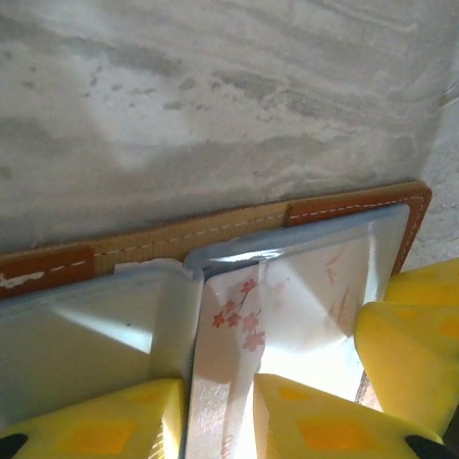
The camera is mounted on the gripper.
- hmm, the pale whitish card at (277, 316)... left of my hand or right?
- The pale whitish card at (277, 316)? right.
